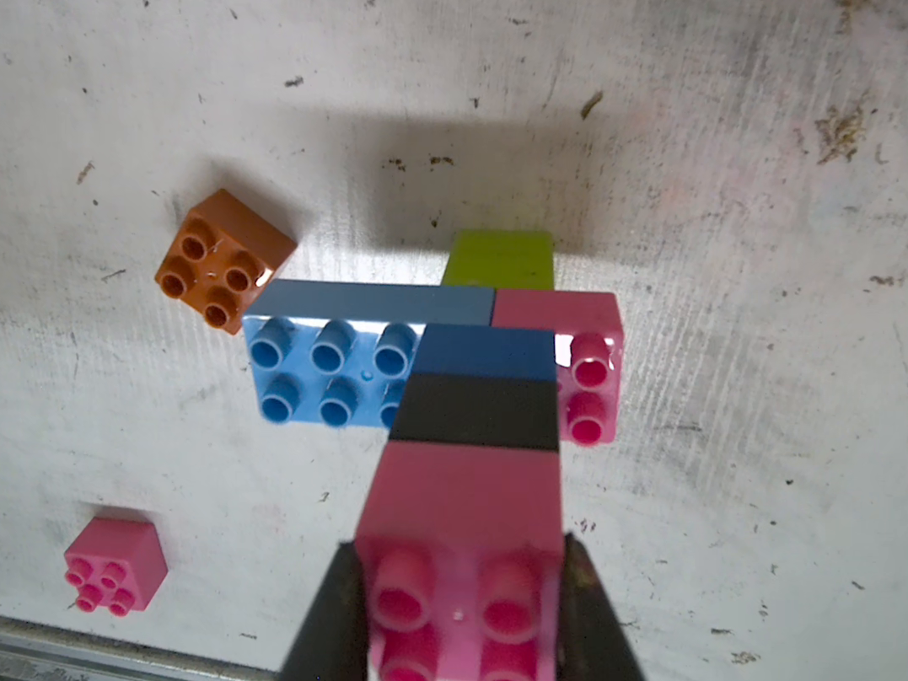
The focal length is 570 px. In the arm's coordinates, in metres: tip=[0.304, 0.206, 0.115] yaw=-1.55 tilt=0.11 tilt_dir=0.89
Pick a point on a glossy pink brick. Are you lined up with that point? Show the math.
Glossy pink brick: at (458, 490)
Where the gripper would land: (465, 580)
Error right in the image ≈ -0.002 m
Error up in the image ≈ 0.015 m
Image right, in the arm's axes = (cos(yaw), sin(yaw)) = (cos(-1.55), sin(-1.55)) = (0.021, -1.000)
Image up, in the arm's axes = (-sin(yaw), cos(yaw)) = (1.000, 0.021)
Move = error right × image right + error up × image up = -0.002 × (0.021, -1.000) + 0.015 × (1.000, 0.021) = (0.015, 0.002) m
Goal = tip + move = (0.304, 0.206) + (0.015, 0.002) = (0.319, 0.208) m
Length of the move = √(0.015² + 0.002²) = 0.015 m
Lined up (within 0.02 m)? 0.015 < 0.02, so yes
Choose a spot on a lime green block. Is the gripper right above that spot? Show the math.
Lime green block: at (501, 259)
Where the gripper would land: (465, 580)
Error right in the image ≈ 0.002 m
Error up in the image ≈ 0.016 m
Image right, in the arm's axes = (cos(yaw), sin(yaw)) = (cos(-1.55), sin(-1.55)) = (0.021, -1.000)
Image up, in the arm's axes = (-sin(yaw), cos(yaw)) = (1.000, 0.021)
Move = error right × image right + error up × image up = 0.002 × (0.021, -1.000) + 0.016 × (1.000, 0.021) = (0.016, -0.002) m
Goal = tip + move = (0.304, 0.206) + (0.016, -0.002) = (0.320, 0.204) m
Length of the move = √(0.016² + (-0.002)²) = 0.016 m
Lined up (within 0.02 m)? 0.016 < 0.02, so yes
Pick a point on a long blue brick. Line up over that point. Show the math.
Long blue brick: at (330, 368)
Where the gripper would land: (465, 580)
Error right in the image ≈ -0.039 m
Error up in the image ≈ 0.004 m
Image right, in the arm's axes = (cos(yaw), sin(yaw)) = (cos(-1.55), sin(-1.55)) = (0.021, -1.000)
Image up, in the arm's axes = (-sin(yaw), cos(yaw)) = (1.000, 0.021)
Move = error right × image right + error up × image up = -0.039 × (0.021, -1.000) + 0.004 × (1.000, 0.021) = (0.003, 0.039) m
Goal = tip + move = (0.304, 0.206) + (0.003, 0.039) = (0.307, 0.245) m
Length of the move = √(0.003² + 0.039²) = 0.039 m
Lined up before moving (within 0.02 m)? 0.039 ≥ 0.02, so no
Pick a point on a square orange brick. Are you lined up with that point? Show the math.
Square orange brick: at (222, 264)
Where the gripper would land: (465, 580)
Error right in the image ≈ -0.087 m
Error up in the image ≈ 0.012 m
Image right, in the arm's axes = (cos(yaw), sin(yaw)) = (cos(-1.55), sin(-1.55)) = (0.021, -1.000)
Image up, in the arm's axes = (-sin(yaw), cos(yaw)) = (1.000, 0.021)
Move = error right × image right + error up × image up = -0.087 × (0.021, -1.000) + 0.012 × (1.000, 0.021) = (0.010, 0.087) m
Goal = tip + move = (0.304, 0.206) + (0.010, 0.087) = (0.314, 0.293) m
Length of the move = √(0.010² + 0.087²) = 0.088 m
Lined up (within 0.02 m)? 0.088 ≥ 0.02, so no
